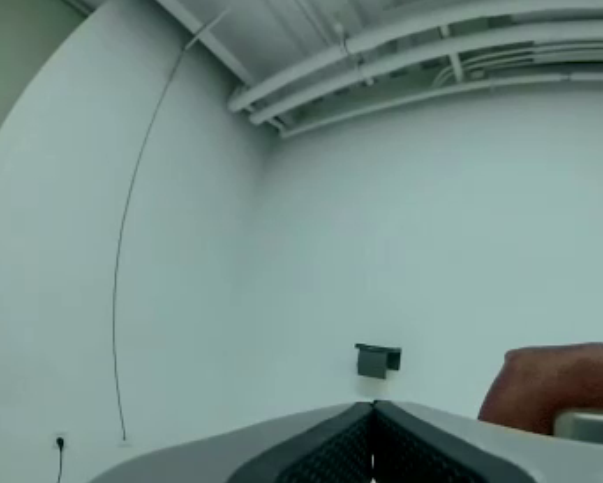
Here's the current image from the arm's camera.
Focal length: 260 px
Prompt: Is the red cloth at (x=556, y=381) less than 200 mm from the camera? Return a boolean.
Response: True

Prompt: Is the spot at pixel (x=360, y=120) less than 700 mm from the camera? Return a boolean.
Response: False

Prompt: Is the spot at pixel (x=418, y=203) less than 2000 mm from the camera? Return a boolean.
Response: True

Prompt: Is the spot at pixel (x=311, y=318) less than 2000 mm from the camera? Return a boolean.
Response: True

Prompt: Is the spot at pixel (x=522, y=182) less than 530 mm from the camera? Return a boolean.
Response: False

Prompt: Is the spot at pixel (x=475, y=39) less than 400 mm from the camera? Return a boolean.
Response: False

